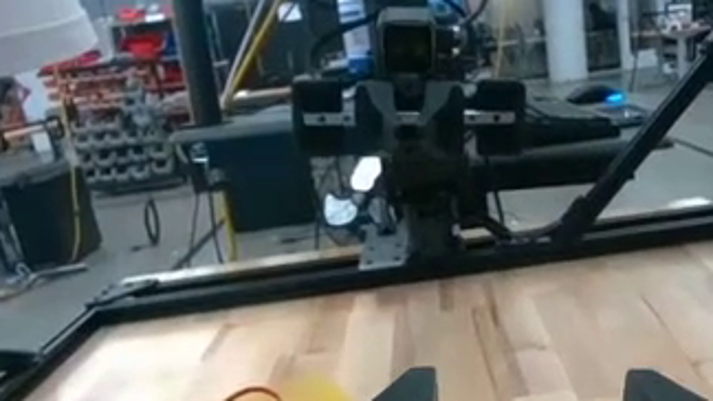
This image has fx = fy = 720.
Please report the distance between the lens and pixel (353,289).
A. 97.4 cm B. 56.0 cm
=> B. 56.0 cm
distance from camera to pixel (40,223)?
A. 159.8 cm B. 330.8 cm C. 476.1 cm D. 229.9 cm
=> B. 330.8 cm
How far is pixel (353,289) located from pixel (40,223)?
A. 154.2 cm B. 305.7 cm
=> B. 305.7 cm
